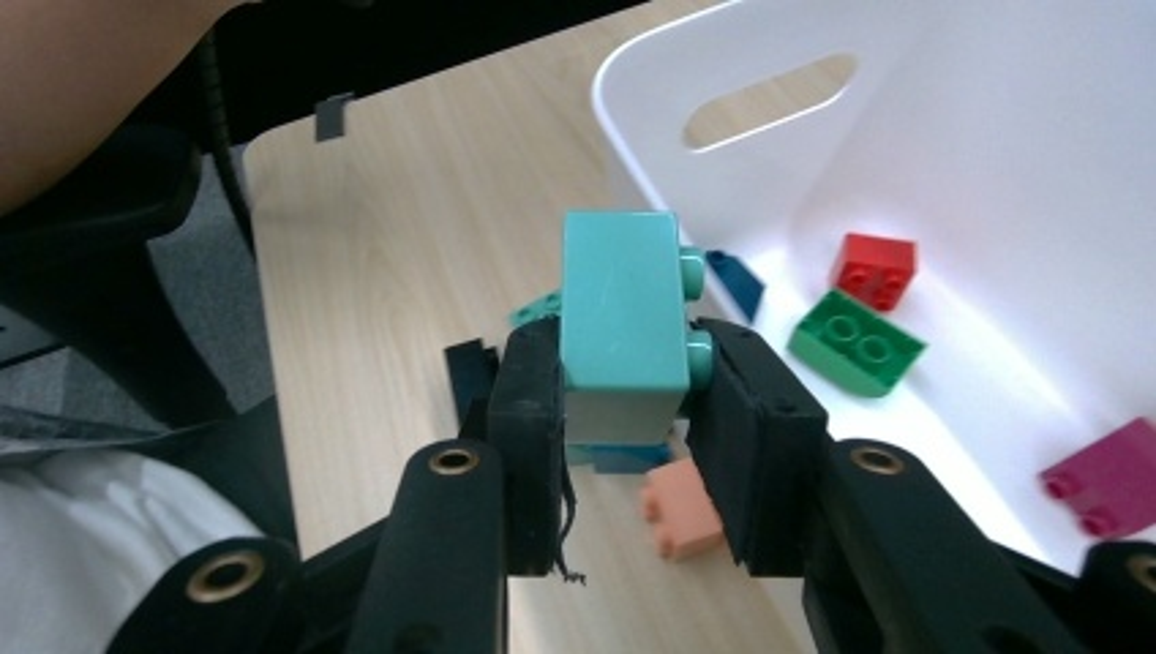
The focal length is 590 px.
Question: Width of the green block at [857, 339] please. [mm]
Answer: 47 millimeters

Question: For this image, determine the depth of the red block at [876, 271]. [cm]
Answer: 27.5 centimeters

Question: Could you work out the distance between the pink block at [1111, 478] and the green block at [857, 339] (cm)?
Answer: 10.2 centimeters

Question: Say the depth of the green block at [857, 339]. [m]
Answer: 0.269 meters

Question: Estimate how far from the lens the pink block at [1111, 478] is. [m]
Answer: 0.223 meters

